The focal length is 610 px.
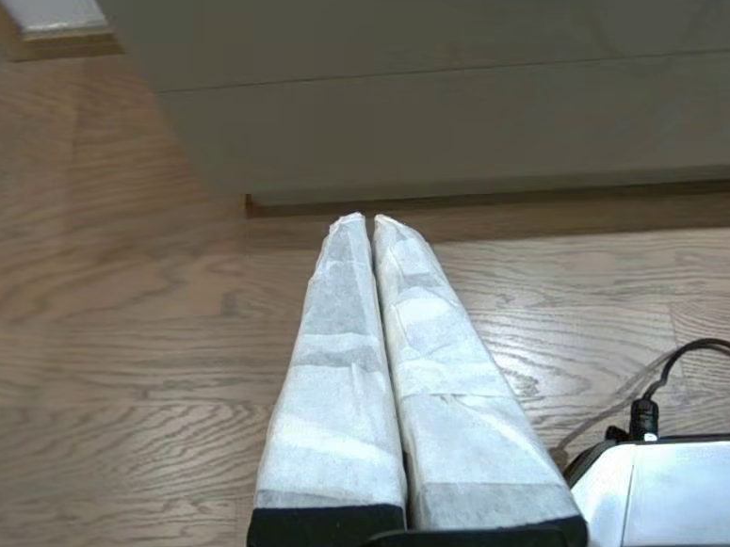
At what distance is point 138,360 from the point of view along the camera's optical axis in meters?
0.919

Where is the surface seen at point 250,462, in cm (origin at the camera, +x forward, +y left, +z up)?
(83.3, 15.8, -25.9)

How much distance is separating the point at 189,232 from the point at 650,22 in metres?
0.700

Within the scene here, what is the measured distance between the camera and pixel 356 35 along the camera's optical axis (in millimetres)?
590

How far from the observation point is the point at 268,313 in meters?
0.939

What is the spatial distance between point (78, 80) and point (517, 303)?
2.892 ft

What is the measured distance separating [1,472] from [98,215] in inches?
16.82

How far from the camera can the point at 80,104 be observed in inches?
42.82

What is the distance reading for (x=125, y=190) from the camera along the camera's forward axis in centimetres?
102.2

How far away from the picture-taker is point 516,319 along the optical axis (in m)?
0.932

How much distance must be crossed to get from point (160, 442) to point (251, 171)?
1.361 feet

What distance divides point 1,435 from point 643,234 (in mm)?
1024

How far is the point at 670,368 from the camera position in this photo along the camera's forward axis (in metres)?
0.905

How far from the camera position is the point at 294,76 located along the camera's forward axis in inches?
25.42

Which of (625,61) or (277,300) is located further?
(277,300)

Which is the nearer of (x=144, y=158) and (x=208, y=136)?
(x=208, y=136)

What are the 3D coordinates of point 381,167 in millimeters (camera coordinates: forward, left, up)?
(859, -22, 149)

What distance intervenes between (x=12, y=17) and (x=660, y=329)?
1208 mm

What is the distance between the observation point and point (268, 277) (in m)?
0.958

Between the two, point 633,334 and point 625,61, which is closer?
point 625,61

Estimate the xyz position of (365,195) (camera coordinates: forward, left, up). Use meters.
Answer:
(0.959, 0.000, 0.122)
